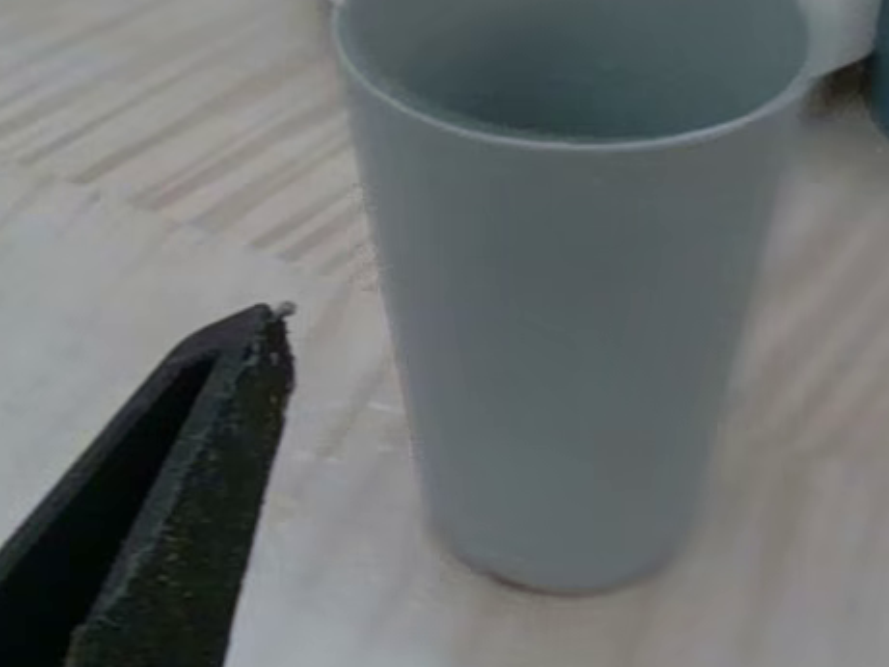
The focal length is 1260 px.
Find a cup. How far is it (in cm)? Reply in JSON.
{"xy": [571, 49], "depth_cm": 23.9}
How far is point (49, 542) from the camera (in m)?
0.10
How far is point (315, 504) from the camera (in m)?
0.29
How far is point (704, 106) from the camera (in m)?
0.23
